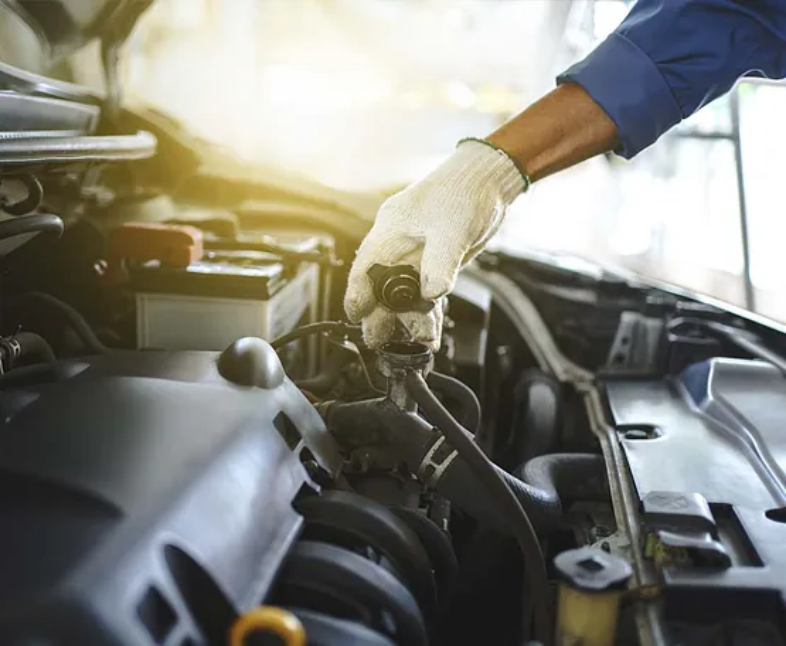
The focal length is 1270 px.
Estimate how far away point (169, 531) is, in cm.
79.6
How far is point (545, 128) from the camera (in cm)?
113.3
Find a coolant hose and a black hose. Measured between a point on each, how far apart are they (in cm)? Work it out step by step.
Coolant hose: pixel (458, 473), depth ≈ 99.0 cm
Black hose: pixel (67, 316), depth ≈ 117.7 cm
Difference across the image ≈ 37.3 cm
Depth difference = 117.7 - 99.0 = 18.7 cm
Total distance = √(difference across the image² + depth difference²) = √(37.3² + 18.7²) = 41.7 cm
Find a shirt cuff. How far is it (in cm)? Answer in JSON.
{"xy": [628, 92], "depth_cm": 114.6}
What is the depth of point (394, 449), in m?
1.04
